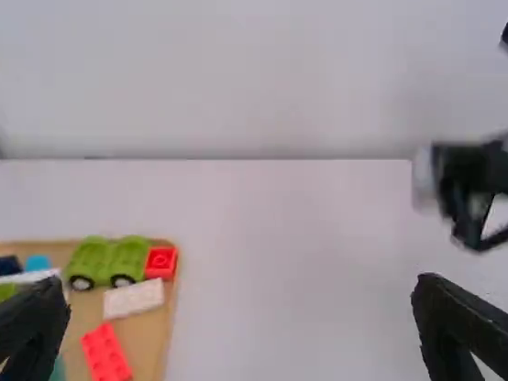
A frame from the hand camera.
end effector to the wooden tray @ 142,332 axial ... 7.3 inches
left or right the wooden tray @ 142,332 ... left
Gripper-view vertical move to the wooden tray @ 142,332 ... down
